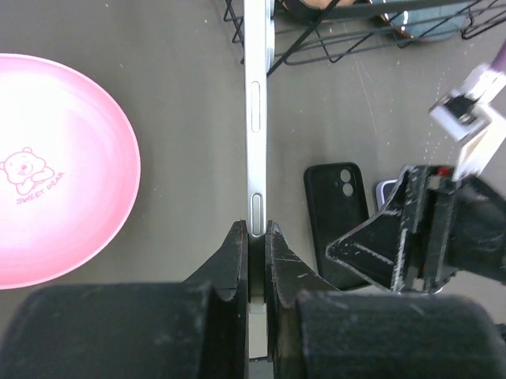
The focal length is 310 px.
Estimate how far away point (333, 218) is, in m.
0.373
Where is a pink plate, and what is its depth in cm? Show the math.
Location: (71, 159)
Edges: (69, 69), (69, 270)
Span in the image = 270 − 69 = 201 px
Actual span ≈ 18.0 cm
Depth = focal length × actual span ÷ span in the image = 310 × 18.0 ÷ 201 = 27.8 cm
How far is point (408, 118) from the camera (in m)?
0.433
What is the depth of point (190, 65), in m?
0.343
